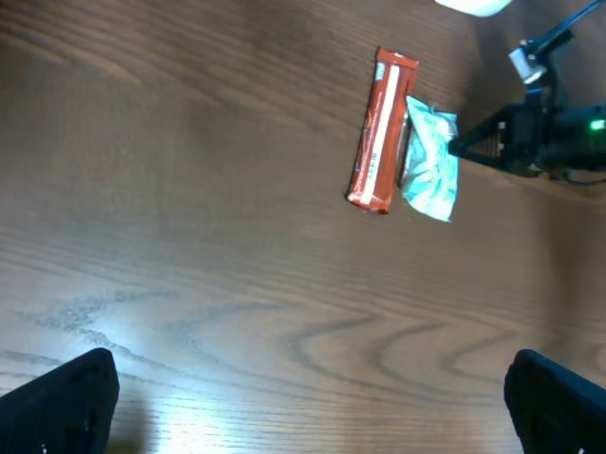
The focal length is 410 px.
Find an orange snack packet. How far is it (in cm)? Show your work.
Location: (371, 189)
Opposite edges: (367, 209), (400, 55)
Apparent size = √((400 - 367)² + (209 - 55)²) = 157 px
Physical size ≈ 17.6 cm
Depth = focal length × physical size / apparent size = 410 × 17.6 / 157 = 46.0 cm
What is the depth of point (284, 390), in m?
0.421
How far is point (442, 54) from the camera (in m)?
0.475
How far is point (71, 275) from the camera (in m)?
0.359
